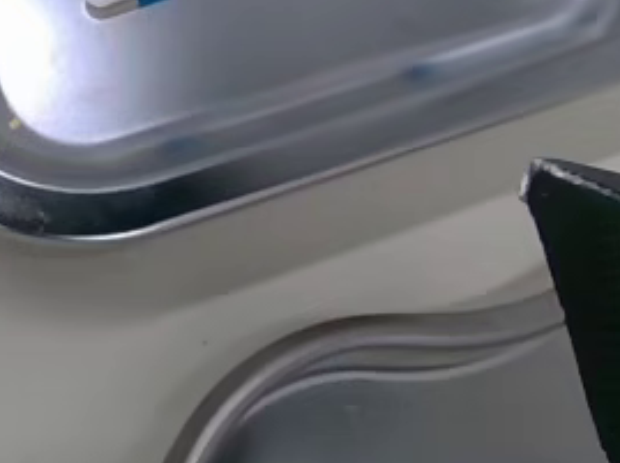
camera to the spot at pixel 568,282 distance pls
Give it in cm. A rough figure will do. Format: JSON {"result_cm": 10}
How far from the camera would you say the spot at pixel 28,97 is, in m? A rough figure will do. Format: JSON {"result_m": 0.19}
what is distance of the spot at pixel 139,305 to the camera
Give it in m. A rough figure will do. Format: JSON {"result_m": 0.18}
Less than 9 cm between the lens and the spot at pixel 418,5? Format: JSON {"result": false}
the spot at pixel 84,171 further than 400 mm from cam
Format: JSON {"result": false}
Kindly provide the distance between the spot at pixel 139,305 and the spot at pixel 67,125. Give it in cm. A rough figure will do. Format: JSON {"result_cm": 4}
